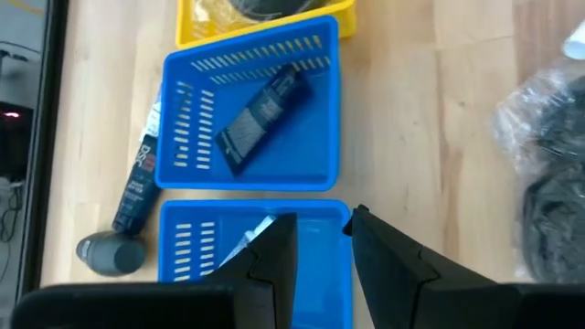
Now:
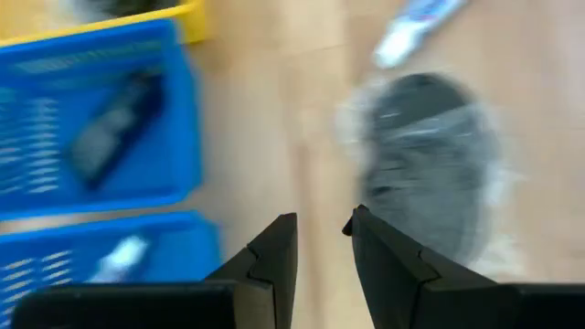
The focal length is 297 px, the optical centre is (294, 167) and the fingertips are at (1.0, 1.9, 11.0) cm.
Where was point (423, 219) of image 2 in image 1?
out of view
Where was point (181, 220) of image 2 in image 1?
[325, 208]
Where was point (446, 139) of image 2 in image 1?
out of view
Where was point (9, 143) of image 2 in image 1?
[181, 126]
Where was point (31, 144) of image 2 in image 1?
[194, 129]
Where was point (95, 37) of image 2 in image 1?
[258, 36]
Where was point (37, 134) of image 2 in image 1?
[199, 121]
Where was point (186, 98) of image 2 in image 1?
[337, 91]
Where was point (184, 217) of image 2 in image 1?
[332, 205]
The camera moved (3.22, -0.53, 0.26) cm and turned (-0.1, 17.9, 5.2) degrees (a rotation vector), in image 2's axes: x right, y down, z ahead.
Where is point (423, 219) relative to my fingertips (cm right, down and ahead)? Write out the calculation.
Match in image 1: out of view, so can't triangulate
Depth ≈ 20.0 cm
Right of the camera = (x - centre x) × depth / focal length = (423 - 294) × 20.0 / 297 = 8.7 cm
Down from the camera = (y - centre y) × depth / focal length = (219 - 167) × 20.0 / 297 = 3.5 cm
Offset = (right, down, depth) - fingertips = (8.7, 3.5, 20.0) - (1.0, 1.9, 11.0) = (7.7, 1.6, 9.0) cm
If I closed now, would that point be between the fingertips? no
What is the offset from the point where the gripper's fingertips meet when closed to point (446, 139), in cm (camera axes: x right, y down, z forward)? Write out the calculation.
Match in image 1: out of view, so can't triangulate
Depth ≈ 19.9 cm
Right of the camera = (x - centre x) × depth / focal length = (446 - 294) × 19.9 / 297 = 10.2 cm
Down from the camera = (y - centre y) × depth / focal length = (139 - 167) × 19.9 / 297 = -1.9 cm
Offset = (right, down, depth) - fingertips = (10.2, -1.9, 19.9) - (1.0, 1.9, 11.0) = (9.2, -3.8, 8.9) cm
If I closed now, would that point be between the fingertips? no
